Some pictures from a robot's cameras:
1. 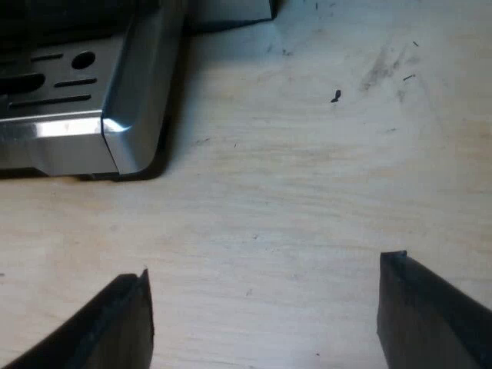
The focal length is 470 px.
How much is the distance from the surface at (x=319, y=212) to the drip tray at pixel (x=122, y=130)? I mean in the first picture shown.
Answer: 0.143 metres
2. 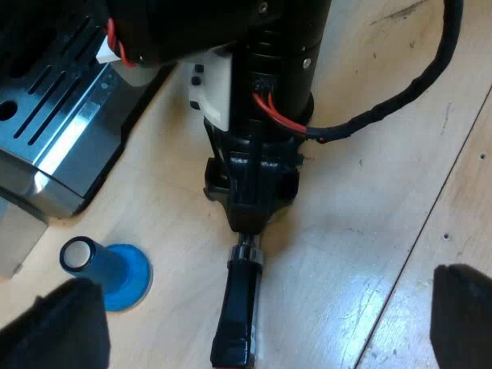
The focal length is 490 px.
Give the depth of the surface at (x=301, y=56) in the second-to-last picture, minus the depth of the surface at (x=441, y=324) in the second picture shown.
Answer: 0.279 metres
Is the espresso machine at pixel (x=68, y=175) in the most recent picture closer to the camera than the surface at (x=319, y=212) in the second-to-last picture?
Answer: no
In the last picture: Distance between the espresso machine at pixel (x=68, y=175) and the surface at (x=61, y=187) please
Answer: 0.011 metres
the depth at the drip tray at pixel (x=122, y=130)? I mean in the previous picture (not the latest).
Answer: 0.315 metres
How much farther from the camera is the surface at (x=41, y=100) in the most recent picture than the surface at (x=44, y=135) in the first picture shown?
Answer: 0.066 metres
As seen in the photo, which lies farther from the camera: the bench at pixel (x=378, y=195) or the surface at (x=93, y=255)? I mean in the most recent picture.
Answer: the bench at pixel (x=378, y=195)
